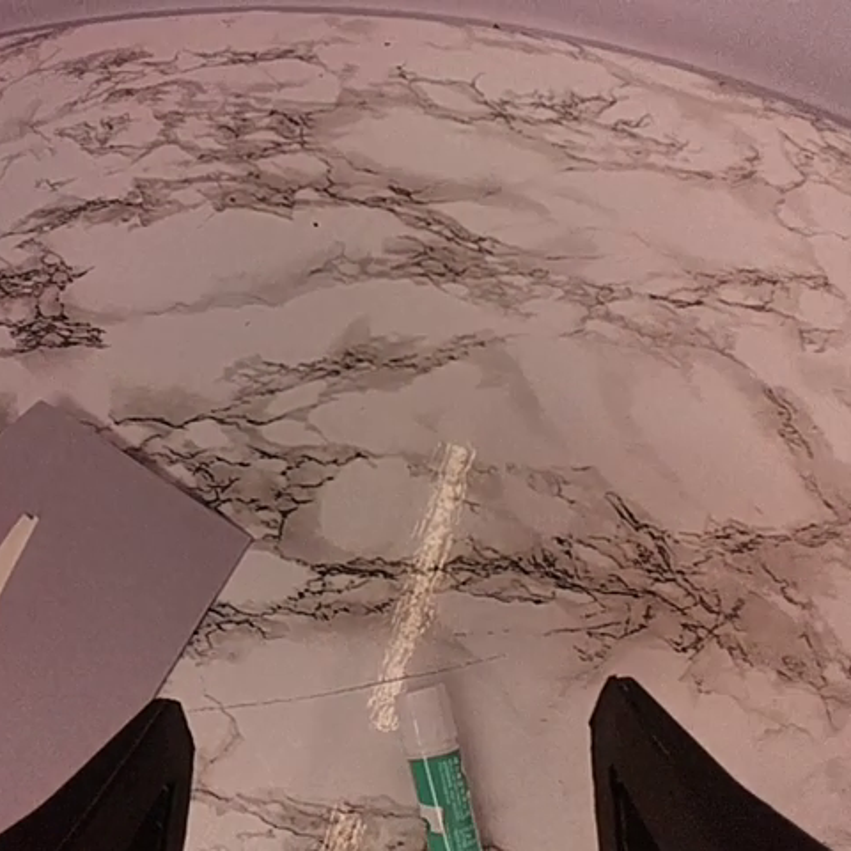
### If someone named the wrong side of the envelope for the tube from the camera's view, which side would a correction say: right or left?
Right.

### Which side of the frame, right or left, holds the envelope?
Left.

### After turning the picture upside down, would the envelope end up nearer the top edge than the tube?
No.

